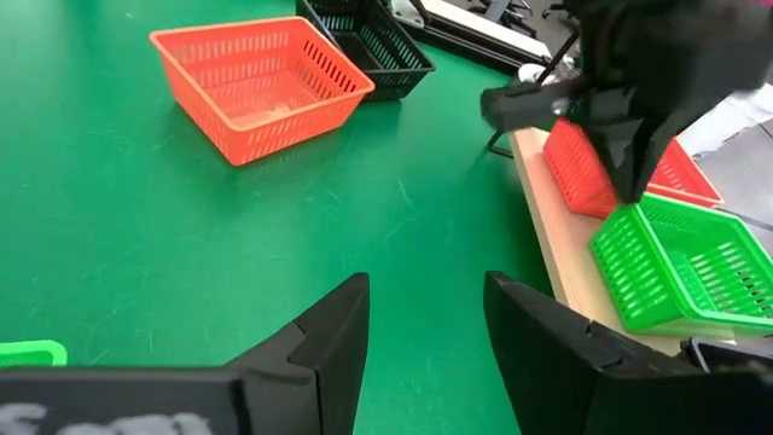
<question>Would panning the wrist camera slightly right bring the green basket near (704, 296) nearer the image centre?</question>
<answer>yes</answer>
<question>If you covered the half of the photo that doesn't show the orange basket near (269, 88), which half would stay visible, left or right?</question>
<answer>left</answer>
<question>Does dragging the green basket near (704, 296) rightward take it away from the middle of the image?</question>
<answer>yes</answer>
